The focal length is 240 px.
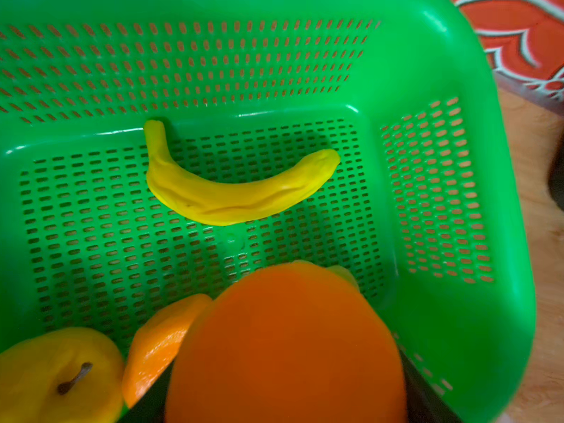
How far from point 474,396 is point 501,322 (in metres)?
0.050

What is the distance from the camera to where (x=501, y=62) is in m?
0.289

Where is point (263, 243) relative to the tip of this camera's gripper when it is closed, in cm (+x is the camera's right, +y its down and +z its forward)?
(-1.8, -2.2, 11.9)

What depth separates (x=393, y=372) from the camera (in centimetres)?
6.1

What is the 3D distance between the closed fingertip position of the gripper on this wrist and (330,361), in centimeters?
4.0

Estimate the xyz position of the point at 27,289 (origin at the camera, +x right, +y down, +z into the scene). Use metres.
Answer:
(-0.180, 0.052, 0.176)

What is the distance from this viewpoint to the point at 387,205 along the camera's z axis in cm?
23.7

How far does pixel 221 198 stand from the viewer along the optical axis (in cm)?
17.3

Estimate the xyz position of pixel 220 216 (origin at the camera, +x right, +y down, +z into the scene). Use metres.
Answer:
(-0.044, 0.003, 0.176)

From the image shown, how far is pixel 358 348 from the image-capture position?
6.2 cm

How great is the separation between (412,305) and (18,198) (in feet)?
1.069

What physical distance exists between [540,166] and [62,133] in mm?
509

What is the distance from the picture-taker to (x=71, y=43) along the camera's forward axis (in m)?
0.122

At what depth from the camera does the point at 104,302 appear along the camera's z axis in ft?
0.616

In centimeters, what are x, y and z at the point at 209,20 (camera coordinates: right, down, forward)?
(-3.9, -9.7, 12.7)

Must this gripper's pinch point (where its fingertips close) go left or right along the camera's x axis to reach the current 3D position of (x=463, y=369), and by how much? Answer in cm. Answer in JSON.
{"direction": "right", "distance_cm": 12.4}

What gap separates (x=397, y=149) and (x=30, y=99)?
269 millimetres

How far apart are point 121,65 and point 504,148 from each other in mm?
252

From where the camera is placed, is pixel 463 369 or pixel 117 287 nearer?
pixel 463 369

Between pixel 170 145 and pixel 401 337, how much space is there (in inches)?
9.81

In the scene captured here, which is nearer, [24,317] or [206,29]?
[206,29]

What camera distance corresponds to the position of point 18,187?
17.5 centimetres

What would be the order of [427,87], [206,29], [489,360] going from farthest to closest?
[427,87]
[489,360]
[206,29]

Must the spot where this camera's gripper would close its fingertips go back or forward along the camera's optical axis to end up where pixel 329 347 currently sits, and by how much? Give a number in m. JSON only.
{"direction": "back", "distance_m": 0.034}

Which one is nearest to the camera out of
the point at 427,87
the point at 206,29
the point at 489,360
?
the point at 206,29

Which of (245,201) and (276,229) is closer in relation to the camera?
(245,201)

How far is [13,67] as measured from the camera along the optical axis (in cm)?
12.7
